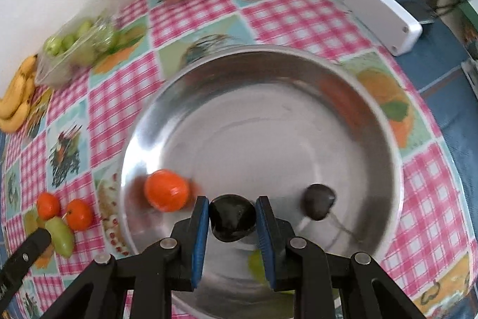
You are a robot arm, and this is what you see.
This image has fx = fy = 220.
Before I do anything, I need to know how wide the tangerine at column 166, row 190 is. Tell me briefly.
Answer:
0.038 m, roughly.
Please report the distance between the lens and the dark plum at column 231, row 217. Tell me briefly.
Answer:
Depth: 0.110 m.
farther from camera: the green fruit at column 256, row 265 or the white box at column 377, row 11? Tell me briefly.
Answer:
The white box, by depth.
